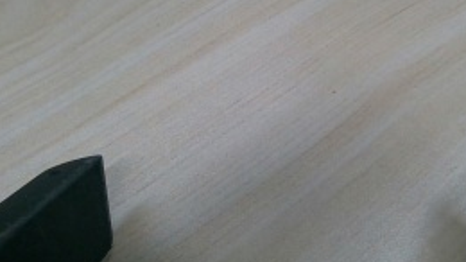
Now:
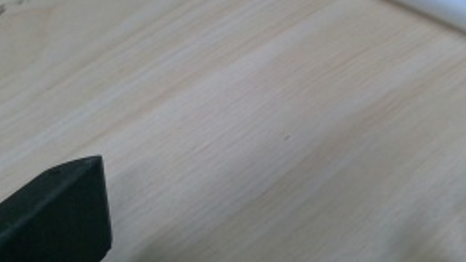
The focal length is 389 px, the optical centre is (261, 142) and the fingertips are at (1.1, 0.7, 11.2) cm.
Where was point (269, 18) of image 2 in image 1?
out of view
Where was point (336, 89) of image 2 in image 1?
[380, 46]
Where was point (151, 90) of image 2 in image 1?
[188, 45]
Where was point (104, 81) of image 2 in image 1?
[139, 36]
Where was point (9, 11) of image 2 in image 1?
out of view
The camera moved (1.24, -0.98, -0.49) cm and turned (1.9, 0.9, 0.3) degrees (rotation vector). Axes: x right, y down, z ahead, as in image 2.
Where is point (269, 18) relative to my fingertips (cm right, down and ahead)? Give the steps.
Match in image 1: out of view, so can't triangulate
Depth by eye ~ 14.7 cm
Right of the camera = (x - centre x) * depth / focal length = (269 - 261) * 14.7 / 389 = 0.3 cm
Down from the camera = (y - centre y) * depth / focal length = (18 - 142) * 14.7 / 389 = -4.7 cm
From the fingertips = (right, down, depth) - fingertips = (0.3, -4.7, 14.7) - (1.1, 0.7, 11.2) = (-0.8, -5.4, 3.5) cm
Between the fingers? no
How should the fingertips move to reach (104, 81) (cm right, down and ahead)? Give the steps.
Match in image 1: (139, 36)
Lens distortion: small
Corrected for the turn = (139, 36) rotated by (-1.9, -0.9, -0.3) degrees = (133, 50)
Shift in y = 50 - 81 = -31 px
Pixels from centre = 50 - 142 = -92 px
Depth = (focal length * move down - pixels from centre * move ahead) / shift = (389 * (-0.98) - (-92) * (-0.49)) / (-31) = (-381.22 - 45.08) / (-31) = -426.3 / (-31) = 13.8 cm
Right of the camera = (x - centre x) * depth / focal length = (104 - 261) * 13.8 / 389 = -5.6 cm
Down from the camera = (y - centre y) * depth / focal length = (81 - 142) * 13.8 / 389 = -2.2 cm
From the fingertips = (right, down, depth) - fingertips = (-5.6, -2.2, 13.8) - (1.1, 0.7, 11.2) = (-6.7, -2.9, 2.6) cm
Between the fingers? no
